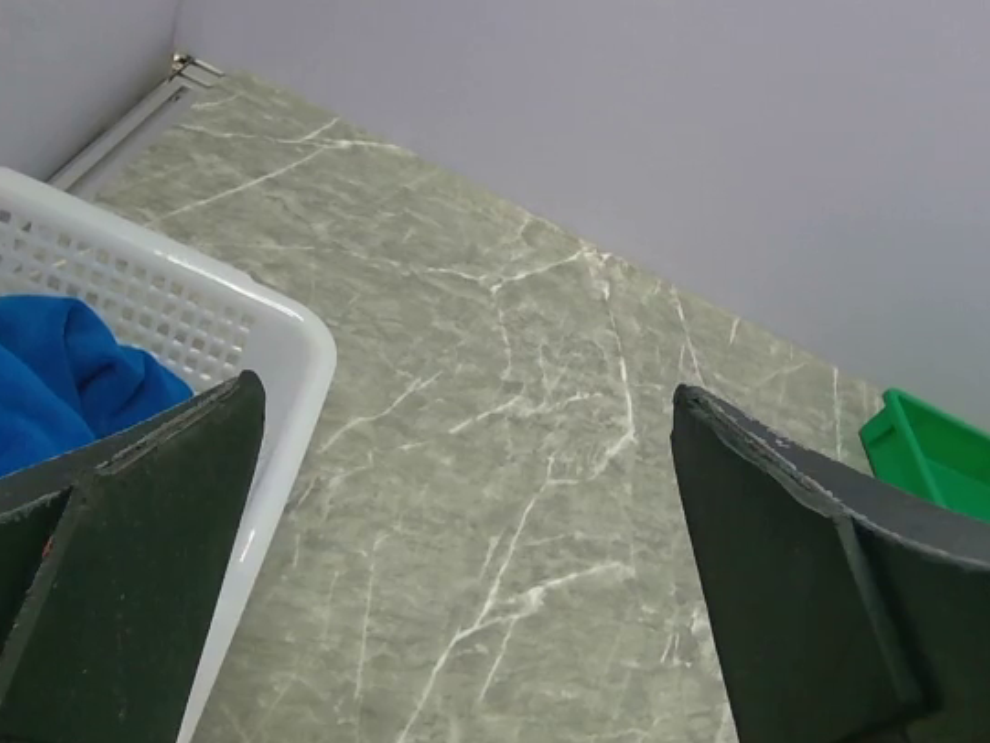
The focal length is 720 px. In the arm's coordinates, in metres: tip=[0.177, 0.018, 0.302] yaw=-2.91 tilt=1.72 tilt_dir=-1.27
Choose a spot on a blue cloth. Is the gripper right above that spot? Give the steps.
Blue cloth: at (22, 379)
Going straight down, the gripper lands: below the picture
Offset right in the picture ~ -0.135 m
Offset up in the picture ~ 0.130 m
Picture right, in the arm's axes = (cos(yaw), sin(yaw)) = (cos(-2.91), sin(-2.91)) = (-0.973, -0.230)
Picture up, in the arm's axes = (-sin(yaw), cos(yaw)) = (0.230, -0.973)
Move = offset right * picture right + offset up * picture up = -0.135 * (-0.973, -0.230) + 0.130 * (0.230, -0.973) = (0.161, -0.095) m
Target = tip + move = (0.177, 0.018) + (0.161, -0.095) = (0.338, -0.077) m
Length of the move = sqrt(0.161**2 + (-0.095)**2) = 0.187 m
Lined up (within 0.02 m)? 0.187 >= 0.02, so no
